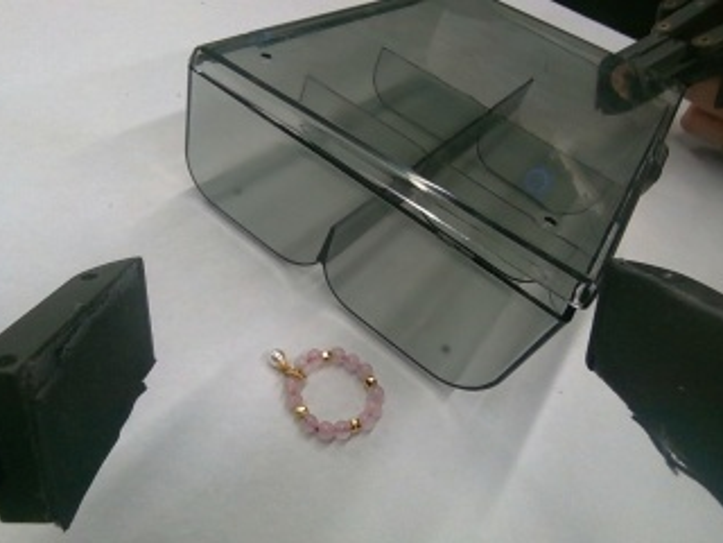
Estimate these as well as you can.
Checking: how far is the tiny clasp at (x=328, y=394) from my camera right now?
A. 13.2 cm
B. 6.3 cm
A. 13.2 cm
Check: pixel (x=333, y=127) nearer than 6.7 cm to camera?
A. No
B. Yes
A. No
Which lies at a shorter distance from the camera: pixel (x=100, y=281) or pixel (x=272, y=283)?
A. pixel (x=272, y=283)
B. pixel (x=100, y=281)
B. pixel (x=100, y=281)
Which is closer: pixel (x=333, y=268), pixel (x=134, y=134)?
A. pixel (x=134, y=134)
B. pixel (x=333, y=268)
B. pixel (x=333, y=268)
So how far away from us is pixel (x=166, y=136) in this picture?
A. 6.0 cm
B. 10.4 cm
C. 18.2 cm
C. 18.2 cm
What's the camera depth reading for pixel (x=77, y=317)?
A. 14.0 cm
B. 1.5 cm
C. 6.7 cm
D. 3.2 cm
C. 6.7 cm
